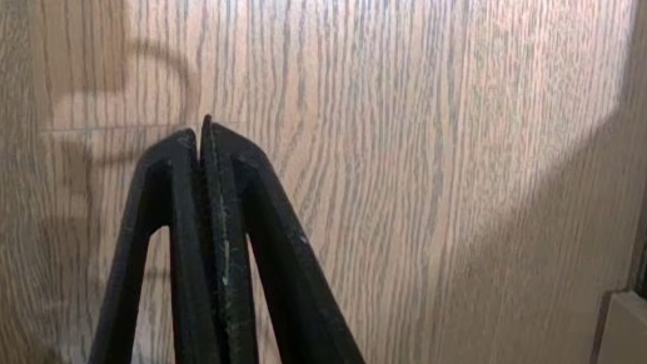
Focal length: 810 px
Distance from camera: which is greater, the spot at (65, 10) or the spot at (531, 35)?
spot at (531, 35)
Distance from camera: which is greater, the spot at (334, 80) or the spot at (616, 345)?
spot at (616, 345)
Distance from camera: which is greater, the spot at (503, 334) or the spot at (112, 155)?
spot at (503, 334)
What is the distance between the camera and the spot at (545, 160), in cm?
53.7
